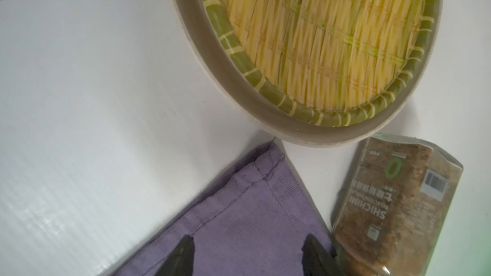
Operator: How far must the fingertips go to be at the basket near (325, 39)? Measure in inches. Return JSON.
Robot: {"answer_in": 5}
Operator: Tell me the sideways offset of the spice jar near (400, 190) relative to the end effector. Measure in inches. Return JSON. Count right as positive.
Robot: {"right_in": 4}
Operator: How far is the cloth near (249, 221) from where the fingertips are? Measure in inches. Return JSON.
Robot: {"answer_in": 2}
